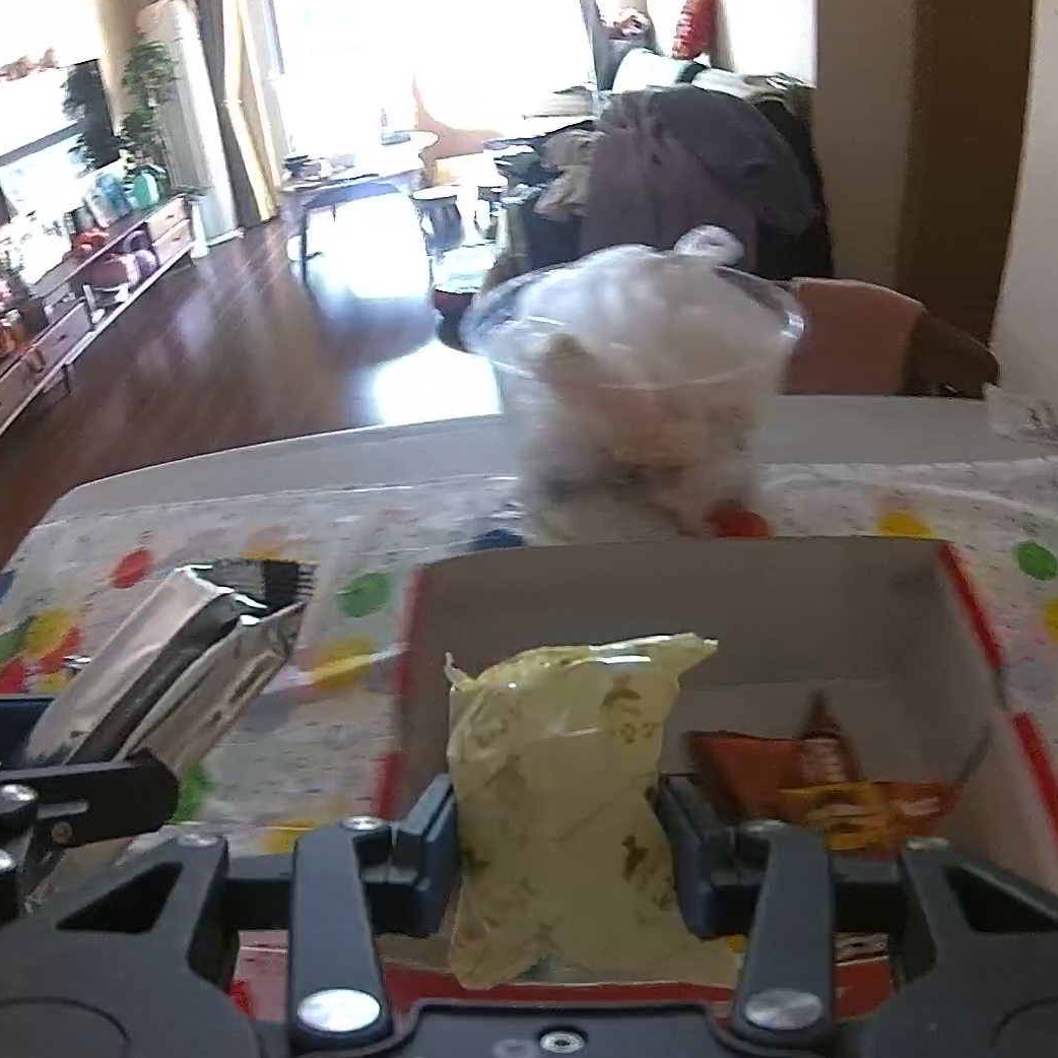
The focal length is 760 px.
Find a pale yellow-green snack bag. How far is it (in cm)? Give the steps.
Position in the image: (555, 734)
Endpoints: (589, 647), (593, 977)
Apparent size = sqrt((593 - 589)^2 + (977 - 647)^2) = 330 px
Actual size: about 5.8 cm
Depth = focal length * actual size / apparent size = 760 * 5.8 / 330 = 13.4 cm
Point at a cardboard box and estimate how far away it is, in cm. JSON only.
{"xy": [876, 624], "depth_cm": 41.1}
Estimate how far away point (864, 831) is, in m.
0.30
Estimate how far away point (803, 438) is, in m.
0.64
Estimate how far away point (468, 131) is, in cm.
385.4
